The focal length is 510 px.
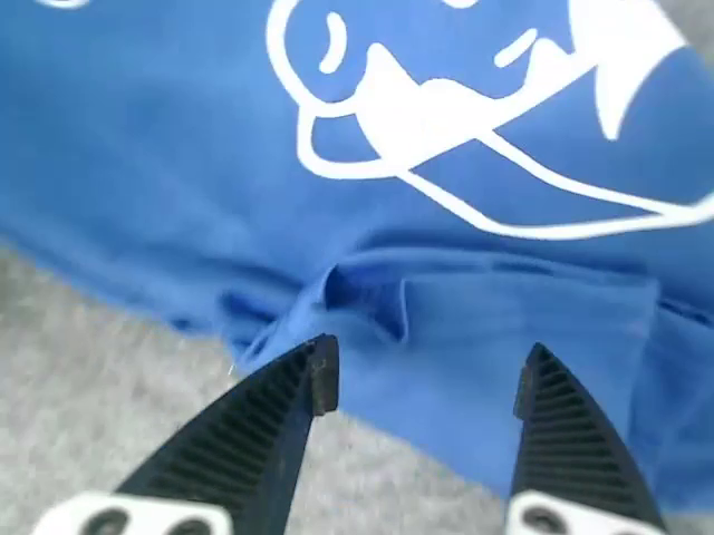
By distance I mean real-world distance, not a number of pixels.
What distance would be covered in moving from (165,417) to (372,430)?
0.077 meters

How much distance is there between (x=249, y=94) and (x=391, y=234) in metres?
0.058

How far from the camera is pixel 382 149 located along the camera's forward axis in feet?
0.489

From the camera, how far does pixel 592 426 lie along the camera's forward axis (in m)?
0.095

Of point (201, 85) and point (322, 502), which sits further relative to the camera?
point (322, 502)

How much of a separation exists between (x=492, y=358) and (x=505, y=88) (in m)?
0.085

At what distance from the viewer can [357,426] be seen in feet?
0.619

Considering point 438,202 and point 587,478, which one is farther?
point 438,202

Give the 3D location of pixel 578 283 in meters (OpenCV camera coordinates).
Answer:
(0.071, 0.007, 0.159)

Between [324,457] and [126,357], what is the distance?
0.082 m

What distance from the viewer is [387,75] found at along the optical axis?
0.463 feet

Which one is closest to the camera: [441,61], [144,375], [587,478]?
[587,478]

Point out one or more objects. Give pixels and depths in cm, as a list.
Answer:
- blue shirt [222, 166]: 15.3 cm
- white graphic [446, 113]: 14.4 cm

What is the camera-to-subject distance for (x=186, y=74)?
142mm

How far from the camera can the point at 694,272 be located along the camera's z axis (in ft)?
0.523

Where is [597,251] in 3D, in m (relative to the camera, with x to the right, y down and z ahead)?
(0.076, -0.003, 0.157)

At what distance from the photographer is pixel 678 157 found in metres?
0.146

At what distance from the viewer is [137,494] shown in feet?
0.252
